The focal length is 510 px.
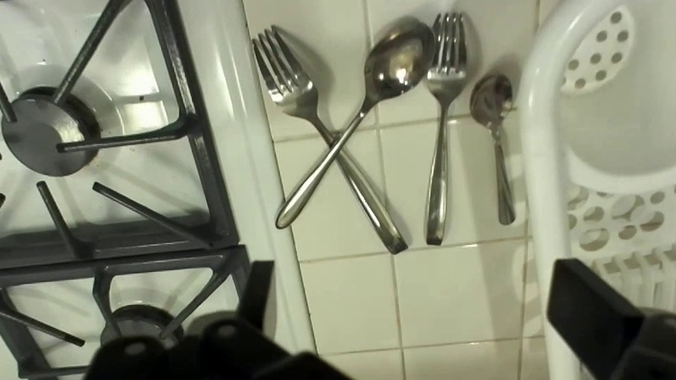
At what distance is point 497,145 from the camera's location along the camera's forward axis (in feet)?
1.290

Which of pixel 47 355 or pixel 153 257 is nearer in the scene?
pixel 153 257

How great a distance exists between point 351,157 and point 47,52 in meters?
0.243

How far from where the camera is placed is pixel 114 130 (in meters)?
0.420

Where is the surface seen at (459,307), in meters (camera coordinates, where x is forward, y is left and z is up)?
(0.466, -0.110, -0.107)

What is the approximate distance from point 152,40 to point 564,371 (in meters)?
0.374

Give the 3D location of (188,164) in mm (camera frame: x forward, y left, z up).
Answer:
(440, 130, 22)

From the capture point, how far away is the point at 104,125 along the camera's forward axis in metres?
0.418

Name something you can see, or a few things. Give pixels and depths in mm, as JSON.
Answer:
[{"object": "tile", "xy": [351, 302], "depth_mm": 467}]

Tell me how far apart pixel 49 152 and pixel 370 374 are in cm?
35.6

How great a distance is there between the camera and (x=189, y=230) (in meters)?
0.416

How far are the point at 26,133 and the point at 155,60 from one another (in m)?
0.119

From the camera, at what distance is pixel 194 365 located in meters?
0.108

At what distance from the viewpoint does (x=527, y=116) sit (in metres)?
0.281

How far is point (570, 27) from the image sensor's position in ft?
0.804

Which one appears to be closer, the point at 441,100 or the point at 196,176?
the point at 441,100

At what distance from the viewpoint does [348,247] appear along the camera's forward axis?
0.439m
